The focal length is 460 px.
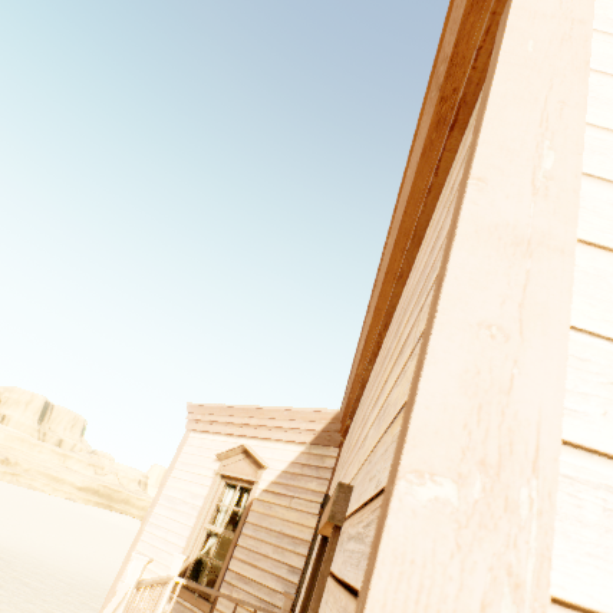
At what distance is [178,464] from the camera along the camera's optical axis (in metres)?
9.45

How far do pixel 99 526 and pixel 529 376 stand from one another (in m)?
79.7

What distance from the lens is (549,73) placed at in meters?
0.85

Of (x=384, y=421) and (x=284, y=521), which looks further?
(x=284, y=521)

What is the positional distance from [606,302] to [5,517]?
183ft

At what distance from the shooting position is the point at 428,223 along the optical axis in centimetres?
204

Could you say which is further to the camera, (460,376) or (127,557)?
(127,557)

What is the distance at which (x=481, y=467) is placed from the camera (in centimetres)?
51

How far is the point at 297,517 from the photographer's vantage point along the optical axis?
658 centimetres

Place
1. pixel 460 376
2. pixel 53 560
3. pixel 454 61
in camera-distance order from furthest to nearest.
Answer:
pixel 53 560
pixel 454 61
pixel 460 376

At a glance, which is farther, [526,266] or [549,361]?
[526,266]

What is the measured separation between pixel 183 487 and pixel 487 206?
9277 millimetres

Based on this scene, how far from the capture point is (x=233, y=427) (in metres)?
8.77

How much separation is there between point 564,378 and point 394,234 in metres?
2.30

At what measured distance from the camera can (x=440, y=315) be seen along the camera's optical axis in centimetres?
60

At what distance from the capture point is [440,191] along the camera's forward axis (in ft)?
6.09

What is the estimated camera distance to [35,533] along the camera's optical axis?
4187 centimetres

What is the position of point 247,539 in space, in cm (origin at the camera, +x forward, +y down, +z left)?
(703, 343, 82)

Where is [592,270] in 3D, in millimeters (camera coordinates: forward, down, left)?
(666, -56, -443)

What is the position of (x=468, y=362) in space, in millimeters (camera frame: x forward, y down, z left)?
(571, 71, -210)

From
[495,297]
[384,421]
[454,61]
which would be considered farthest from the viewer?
[454,61]

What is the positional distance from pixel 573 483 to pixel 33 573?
33.8 metres

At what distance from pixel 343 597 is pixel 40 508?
7637 cm
